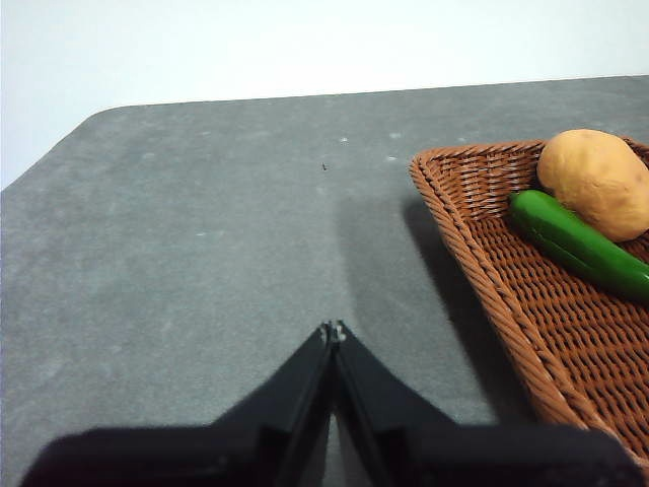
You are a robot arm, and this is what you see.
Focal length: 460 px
- Need to know the nearer one: the surface at (265, 207) or the tan potato at (598, 182). Answer in a sentence.
- The tan potato at (598, 182) sits closer.
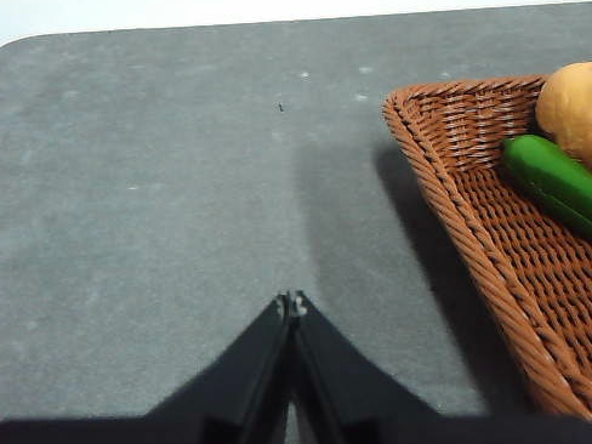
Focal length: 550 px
- Need to know the nearer one: the surface at (326, 443) or the surface at (541, 124). Answer in a sentence.
- The surface at (326, 443) sits closer.
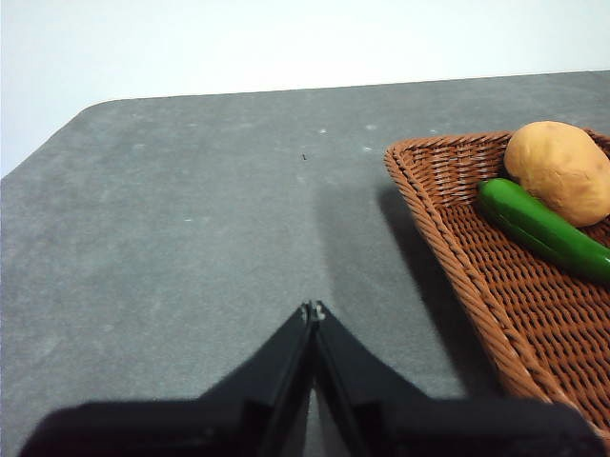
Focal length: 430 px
- Need to know the nearer one: the green vegetable at (543, 229) or the wicker basket at (449, 237). Answer in a sentence.
- The wicker basket sits closer.
